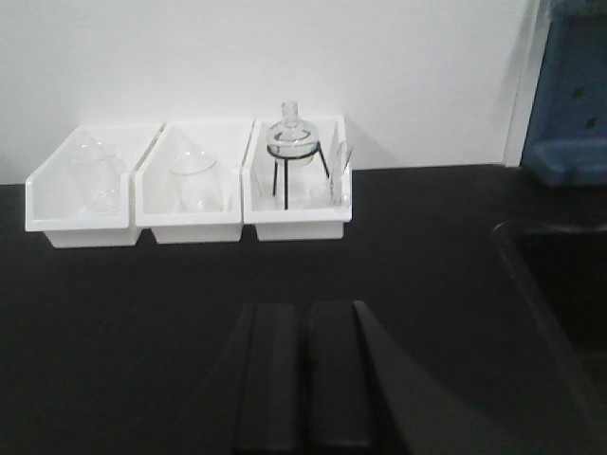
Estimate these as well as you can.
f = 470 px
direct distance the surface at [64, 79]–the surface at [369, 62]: 51.0cm.
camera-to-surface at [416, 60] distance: 76.3cm.
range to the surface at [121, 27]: 74.2cm.
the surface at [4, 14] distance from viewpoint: 73.4cm.
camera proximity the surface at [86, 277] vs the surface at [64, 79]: The surface at [86, 277].
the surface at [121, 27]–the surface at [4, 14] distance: 18.3cm.
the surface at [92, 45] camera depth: 76.0cm.
